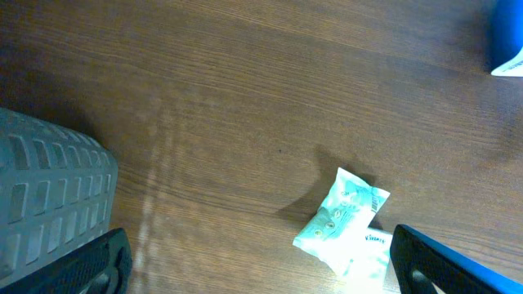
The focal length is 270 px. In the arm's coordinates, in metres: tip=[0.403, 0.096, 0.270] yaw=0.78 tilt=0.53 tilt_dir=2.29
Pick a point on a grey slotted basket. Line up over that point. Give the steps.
Grey slotted basket: at (59, 170)
Going straight down, the gripper lands at: (254, 185)
Error right in the picture ≈ -0.168 m
Error up in the picture ≈ 0.022 m
Picture right, in the arm's axes = (cos(yaw), sin(yaw)) = (cos(0.78), sin(0.78)) = (0.711, 0.703)
Picture up, in the arm's axes = (-sin(yaw), cos(yaw)) = (-0.703, 0.711)
Move = error right · picture right + error up · picture up = -0.168 · (0.711, 0.703) + 0.022 · (-0.703, 0.711) = (-0.135, -0.102) m
Target = tip + move = (0.403, 0.096) + (-0.135, -0.102) = (0.268, -0.006) m
Distance to move = √((-0.135)² + (-0.102)²) = 0.169 m
Lined up before moving (within 0.02 m)? 0.169 ≥ 0.02, so no
